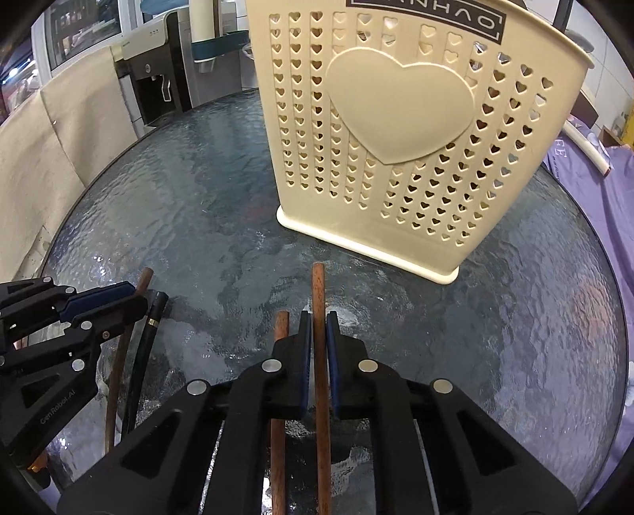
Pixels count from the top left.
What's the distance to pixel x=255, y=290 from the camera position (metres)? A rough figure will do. I'd estimate 0.14m.
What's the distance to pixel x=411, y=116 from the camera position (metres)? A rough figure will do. I'd estimate 0.08m.
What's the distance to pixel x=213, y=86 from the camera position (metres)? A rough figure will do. I'd estimate 0.61m.
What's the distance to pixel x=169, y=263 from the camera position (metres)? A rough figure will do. I'd estimate 0.15m.
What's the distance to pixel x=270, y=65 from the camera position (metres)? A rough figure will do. I'd estimate 0.08m.
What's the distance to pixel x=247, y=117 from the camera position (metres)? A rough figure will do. I'd estimate 0.29m.
